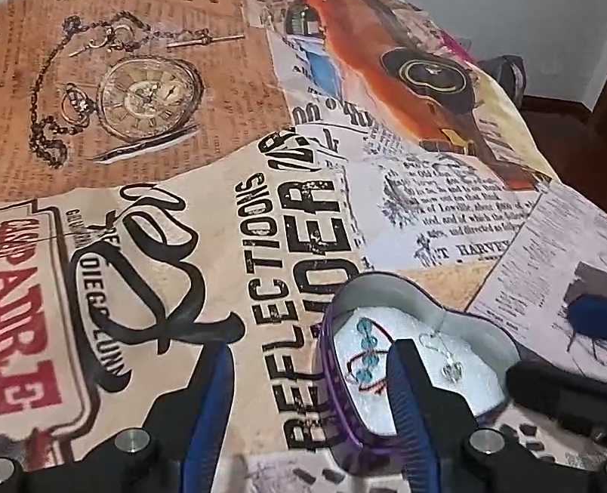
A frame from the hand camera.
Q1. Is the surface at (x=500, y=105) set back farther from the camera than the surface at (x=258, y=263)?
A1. yes

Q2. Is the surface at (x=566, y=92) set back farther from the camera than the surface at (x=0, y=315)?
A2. yes

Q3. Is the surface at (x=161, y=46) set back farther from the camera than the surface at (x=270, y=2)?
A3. no

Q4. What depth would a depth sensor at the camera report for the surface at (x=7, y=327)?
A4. 8.5 in

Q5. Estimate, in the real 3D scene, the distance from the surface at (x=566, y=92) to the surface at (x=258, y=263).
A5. 87.8 in

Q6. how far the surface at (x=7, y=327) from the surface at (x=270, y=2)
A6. 28.4 in

